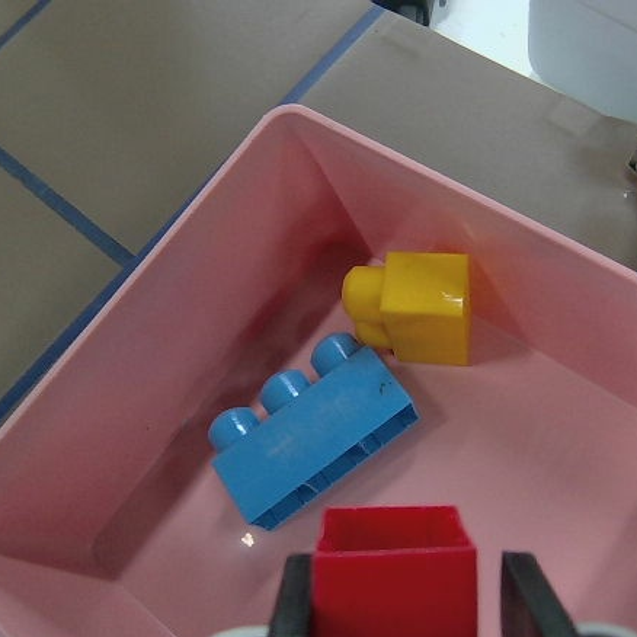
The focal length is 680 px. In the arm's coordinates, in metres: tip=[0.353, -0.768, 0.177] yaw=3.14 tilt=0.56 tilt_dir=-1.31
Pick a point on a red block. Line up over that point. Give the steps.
Red block: pixel (393, 597)
Spot straight below the gripper: (409, 592)
Error right in the picture ≈ 0.001 m
Error up in the picture ≈ -0.004 m
Picture right, in the arm's axes = (cos(yaw), sin(yaw)) = (cos(3.14), sin(3.14)) = (-1.000, 0.002)
Picture up, in the arm's axes = (-sin(yaw), cos(yaw)) = (-0.002, -1.000)
Move = error right × picture right + error up × picture up = 0.001 × (-1.000, 0.002) + (-0.004) × (-0.002, -1.000) = (-0.001, 0.004) m
Target = tip + move = (0.353, -0.768) + (-0.001, 0.004) = (0.352, -0.764) m
Length of the move = √((-0.001)² + 0.004²) = 0.004 m
Lined up to begin with (within 0.02 m)? 0.004 < 0.02, so yes
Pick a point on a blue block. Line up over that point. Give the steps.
Blue block: pixel (314, 444)
Spot straight below the gripper: (409, 592)
Error right in the picture ≈ -0.055 m
Error up in the picture ≈ 0.078 m
Picture right, in the arm's axes = (cos(yaw), sin(yaw)) = (cos(3.14), sin(3.14)) = (-1.000, 0.002)
Picture up, in the arm's axes = (-sin(yaw), cos(yaw)) = (-0.002, -1.000)
Move = error right × picture right + error up × picture up = -0.055 × (-1.000, 0.002) + 0.078 × (-0.002, -1.000) = (0.055, -0.078) m
Target = tip + move = (0.353, -0.768) + (0.055, -0.078) = (0.408, -0.846) m
Length of the move = √(0.055² + (-0.078)²) = 0.095 m
Lined up to begin with (within 0.02 m)? 0.095 ≥ 0.02, so no
